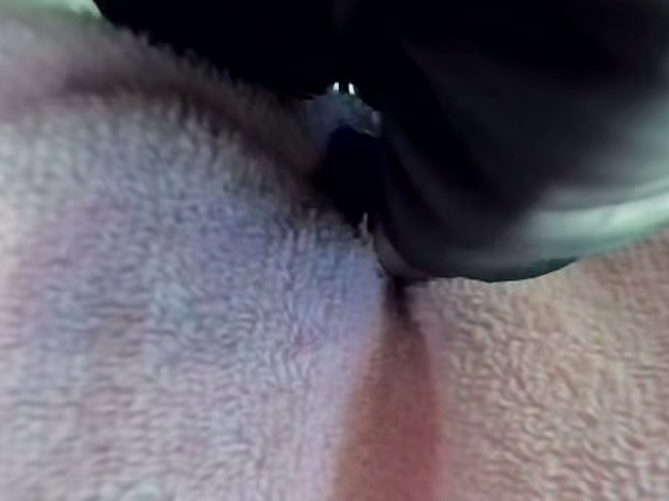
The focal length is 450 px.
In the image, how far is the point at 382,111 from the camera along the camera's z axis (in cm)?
7.2

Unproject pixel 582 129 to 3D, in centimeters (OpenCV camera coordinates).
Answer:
(3.0, -1.4, 5.3)

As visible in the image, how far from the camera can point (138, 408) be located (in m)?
0.09

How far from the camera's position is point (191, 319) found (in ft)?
0.30

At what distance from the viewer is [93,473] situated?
0.08 meters

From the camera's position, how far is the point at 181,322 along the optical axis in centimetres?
9.1

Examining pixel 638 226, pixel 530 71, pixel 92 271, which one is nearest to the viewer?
pixel 530 71

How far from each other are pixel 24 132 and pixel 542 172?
0.10 meters

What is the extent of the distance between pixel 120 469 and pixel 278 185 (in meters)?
0.06

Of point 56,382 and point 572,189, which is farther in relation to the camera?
point 56,382

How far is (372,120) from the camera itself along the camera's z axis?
0.08 m

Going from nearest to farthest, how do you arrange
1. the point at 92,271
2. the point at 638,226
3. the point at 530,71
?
the point at 530,71 → the point at 638,226 → the point at 92,271

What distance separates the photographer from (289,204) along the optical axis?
9.4 centimetres

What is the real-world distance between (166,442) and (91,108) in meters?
0.07

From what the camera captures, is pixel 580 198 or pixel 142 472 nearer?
pixel 580 198

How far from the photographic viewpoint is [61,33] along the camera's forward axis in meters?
0.10

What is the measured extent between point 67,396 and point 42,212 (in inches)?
1.42

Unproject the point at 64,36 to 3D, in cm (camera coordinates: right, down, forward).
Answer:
(-5.5, -4.4, 9.9)

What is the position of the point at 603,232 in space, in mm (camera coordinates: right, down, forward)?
(44, -3, 70)

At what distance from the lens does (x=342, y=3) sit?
0.06 m

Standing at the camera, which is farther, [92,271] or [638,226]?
[92,271]

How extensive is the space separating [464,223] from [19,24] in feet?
0.32
